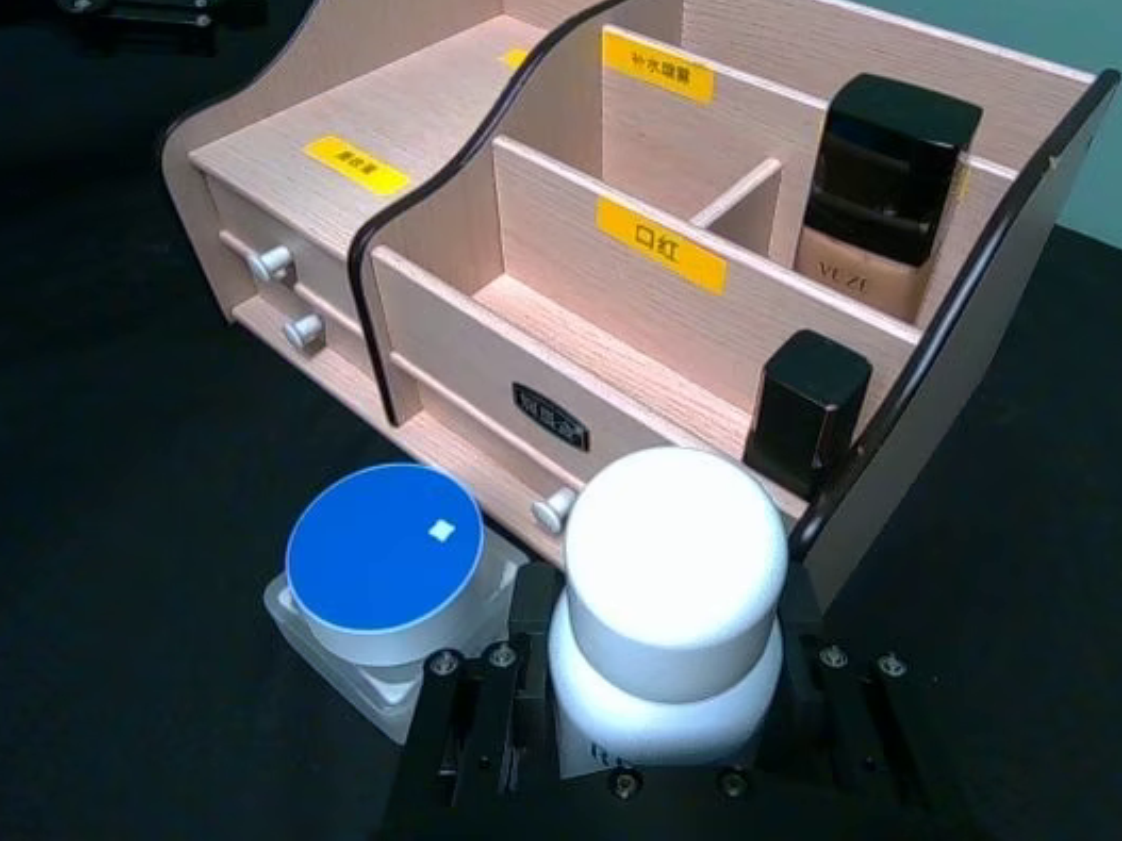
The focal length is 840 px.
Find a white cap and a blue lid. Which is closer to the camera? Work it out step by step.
White cap: pixel (678, 554), depth ≈ 12.4 cm
Blue lid: pixel (384, 548), depth ≈ 22.8 cm
Compare the depths: 12.4 < 22.8
Closer to the camera: white cap
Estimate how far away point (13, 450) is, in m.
0.317
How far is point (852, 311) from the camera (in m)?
0.227
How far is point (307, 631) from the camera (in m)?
0.234
